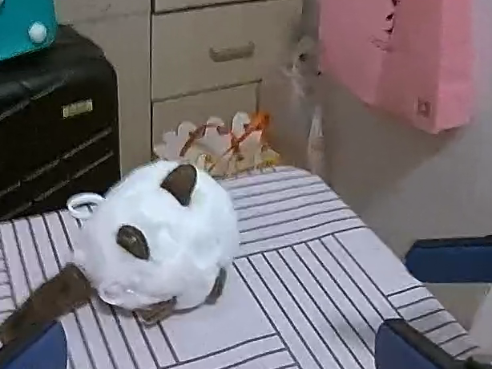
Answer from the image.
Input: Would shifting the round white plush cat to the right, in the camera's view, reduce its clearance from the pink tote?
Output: yes
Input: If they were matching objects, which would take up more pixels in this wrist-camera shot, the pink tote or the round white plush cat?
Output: the round white plush cat
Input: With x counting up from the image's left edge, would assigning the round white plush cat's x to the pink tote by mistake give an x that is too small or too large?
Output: too small
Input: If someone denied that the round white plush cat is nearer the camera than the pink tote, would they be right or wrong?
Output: wrong
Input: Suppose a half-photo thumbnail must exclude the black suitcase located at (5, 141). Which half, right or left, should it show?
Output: right
